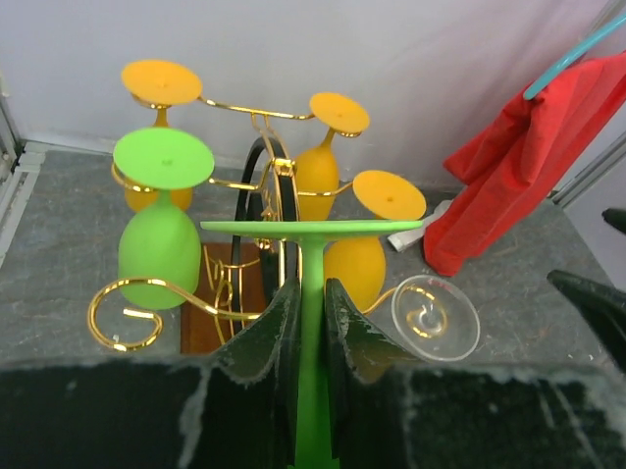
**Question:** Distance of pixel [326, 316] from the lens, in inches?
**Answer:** Looks like 4.3 in.

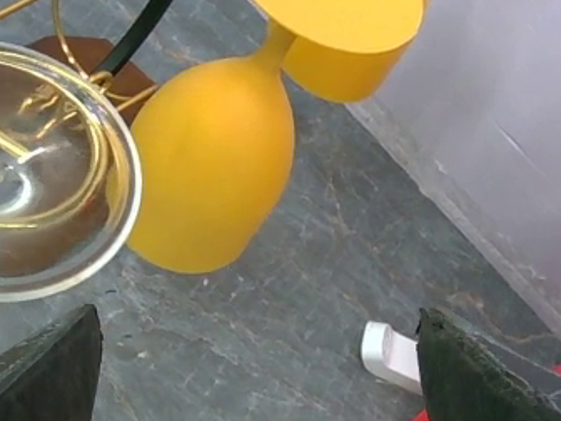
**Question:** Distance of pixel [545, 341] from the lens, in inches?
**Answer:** Looks like 21.4 in.

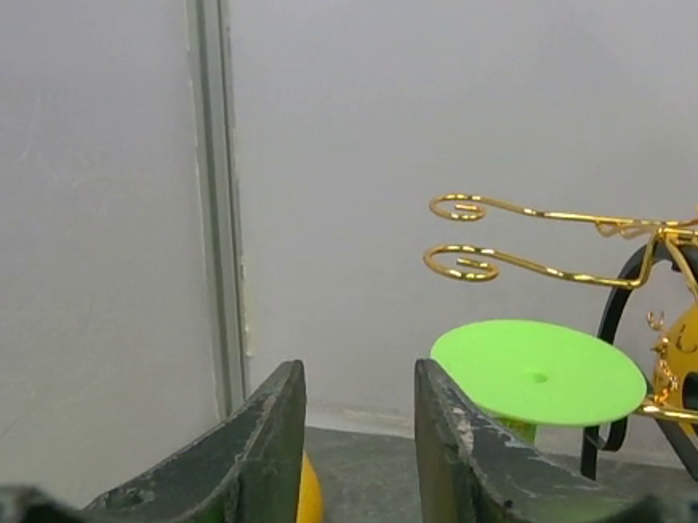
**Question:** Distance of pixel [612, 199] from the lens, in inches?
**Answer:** Looks like 23.0 in.

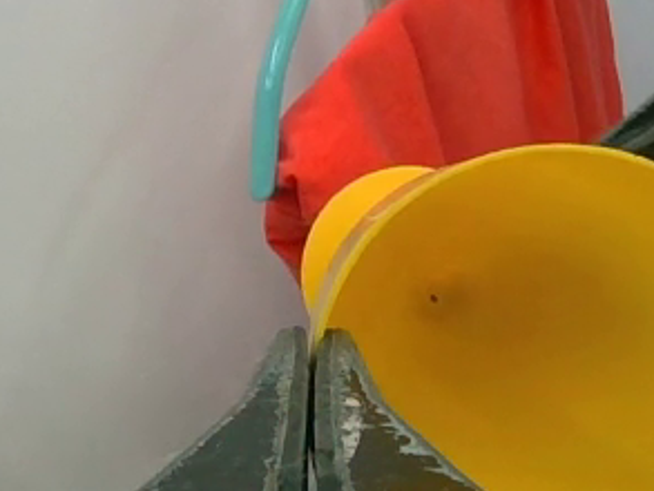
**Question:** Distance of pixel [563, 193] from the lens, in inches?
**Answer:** Looks like 6.3 in.

